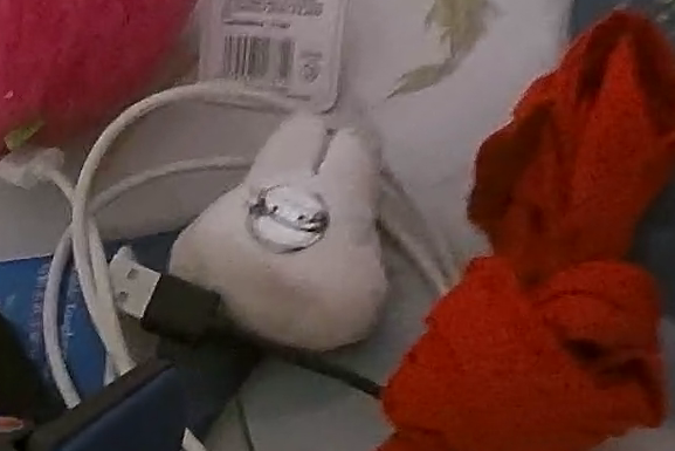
(1) Set the gripper width for the small white plush at pixel [290, 240]: how wide is it? I need it in centimeters. Return JSON.
Solution: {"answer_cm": 4.9}
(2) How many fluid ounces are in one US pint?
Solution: There are 16 US fluid ounces in one US pint.
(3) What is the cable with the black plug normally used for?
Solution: It is normally used to charge devices or transfer data between them.
(4) From where this photo was taken, how far away is the barcode tag at pixel [275, 18]? I need it in centimeters. Return JSON.
Solution: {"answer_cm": 25.2}
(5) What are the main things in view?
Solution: white plush, red cloth, white cable, black USB plug, barcode tag, fuzzy pink item
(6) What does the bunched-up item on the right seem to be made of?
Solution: It seems to be made of soft fabric.
